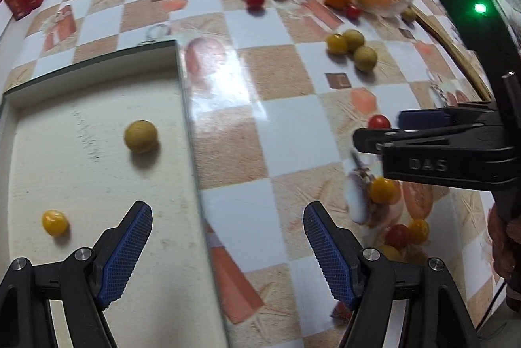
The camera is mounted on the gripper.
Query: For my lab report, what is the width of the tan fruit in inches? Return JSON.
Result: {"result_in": 1.1}
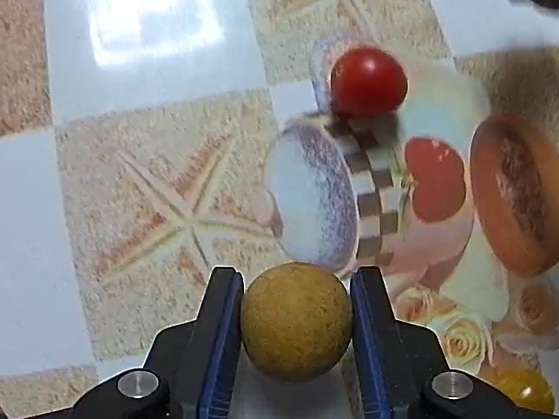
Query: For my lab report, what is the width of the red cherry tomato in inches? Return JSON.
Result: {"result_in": 0.9}
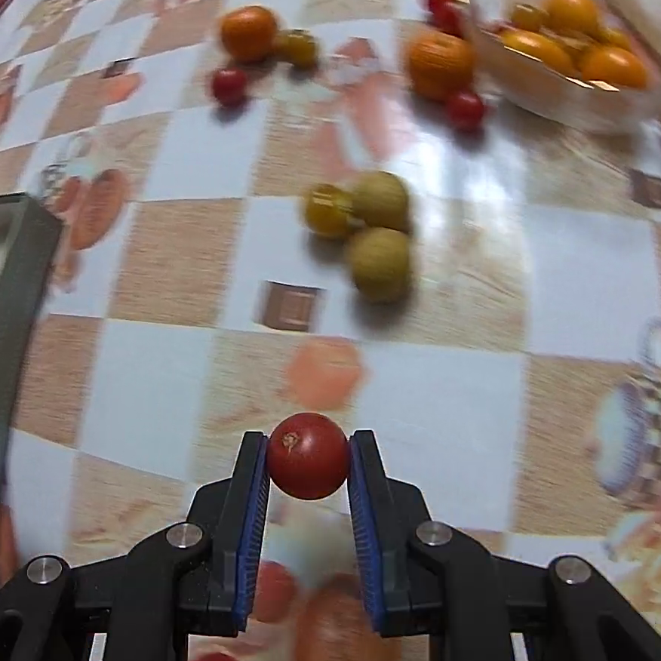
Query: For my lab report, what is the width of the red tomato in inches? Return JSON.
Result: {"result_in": 0.8}
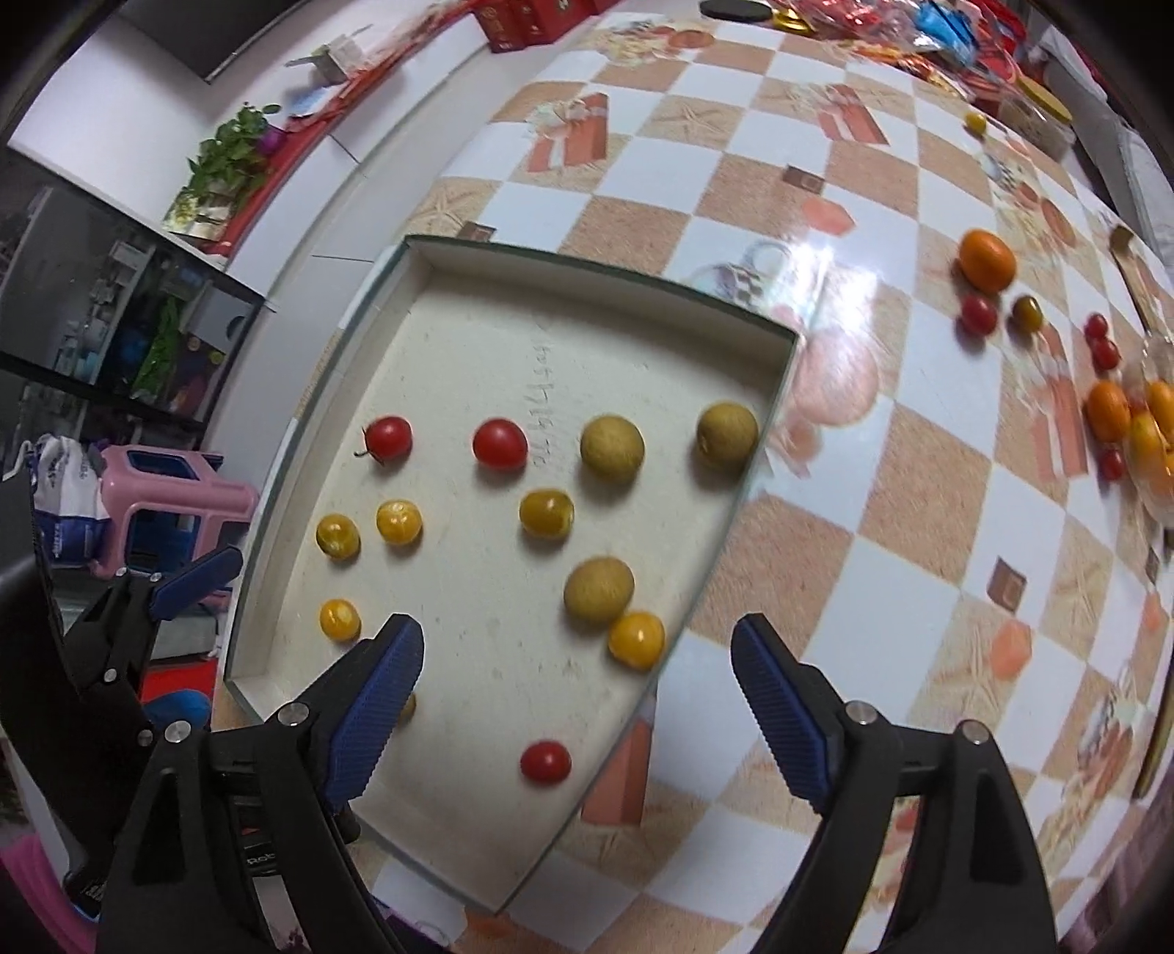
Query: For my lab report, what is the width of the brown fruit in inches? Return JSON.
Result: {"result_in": 1.0}
